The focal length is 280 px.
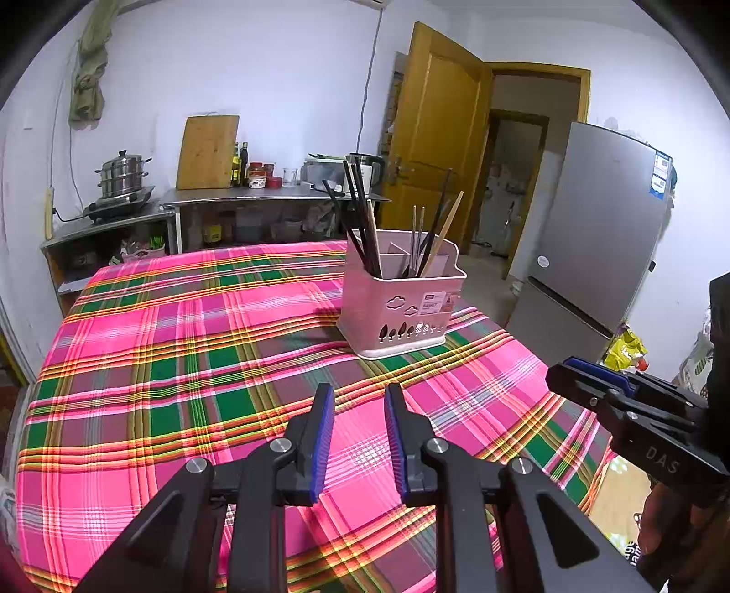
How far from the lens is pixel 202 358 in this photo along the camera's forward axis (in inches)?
11.83

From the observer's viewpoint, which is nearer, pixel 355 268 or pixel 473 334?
pixel 355 268

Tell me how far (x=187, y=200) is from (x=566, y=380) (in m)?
1.347

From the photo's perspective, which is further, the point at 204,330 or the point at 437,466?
the point at 204,330

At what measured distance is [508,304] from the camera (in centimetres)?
235.8

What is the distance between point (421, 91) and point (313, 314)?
163.8 cm

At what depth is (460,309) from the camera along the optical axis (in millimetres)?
507

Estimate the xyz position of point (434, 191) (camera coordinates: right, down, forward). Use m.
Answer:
(0.489, -0.864, 1.716)

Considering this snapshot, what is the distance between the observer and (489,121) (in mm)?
2570

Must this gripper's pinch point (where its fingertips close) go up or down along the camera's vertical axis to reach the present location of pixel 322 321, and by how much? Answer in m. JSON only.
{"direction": "up", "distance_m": 0.031}

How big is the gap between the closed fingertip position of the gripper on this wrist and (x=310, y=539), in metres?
0.143

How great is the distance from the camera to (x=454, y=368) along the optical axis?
0.363m

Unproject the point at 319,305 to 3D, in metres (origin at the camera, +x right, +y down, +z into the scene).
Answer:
(-0.068, -0.022, 0.442)

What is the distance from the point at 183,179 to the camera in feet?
3.906

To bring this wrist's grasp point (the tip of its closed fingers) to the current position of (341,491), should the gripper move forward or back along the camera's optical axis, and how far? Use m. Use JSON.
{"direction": "forward", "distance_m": 0.073}

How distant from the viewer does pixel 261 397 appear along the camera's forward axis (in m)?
0.274

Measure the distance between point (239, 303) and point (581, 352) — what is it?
1.222 m

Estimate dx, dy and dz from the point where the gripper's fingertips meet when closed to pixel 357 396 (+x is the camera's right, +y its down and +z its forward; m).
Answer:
(-0.004, 0.050, 0.168)

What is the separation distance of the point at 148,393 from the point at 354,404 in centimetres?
23.4

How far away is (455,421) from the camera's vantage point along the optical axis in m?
0.288

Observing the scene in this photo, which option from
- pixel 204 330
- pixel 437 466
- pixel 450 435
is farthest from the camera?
pixel 204 330

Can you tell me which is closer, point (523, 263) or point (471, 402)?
point (471, 402)

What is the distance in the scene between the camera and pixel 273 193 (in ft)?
4.059

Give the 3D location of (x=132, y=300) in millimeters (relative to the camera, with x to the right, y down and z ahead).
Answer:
(-394, -32, 364)

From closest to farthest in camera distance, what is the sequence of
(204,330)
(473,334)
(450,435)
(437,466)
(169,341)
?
(437,466), (450,435), (169,341), (204,330), (473,334)

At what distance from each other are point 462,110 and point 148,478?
2201 mm

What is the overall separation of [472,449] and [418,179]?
5.591 ft
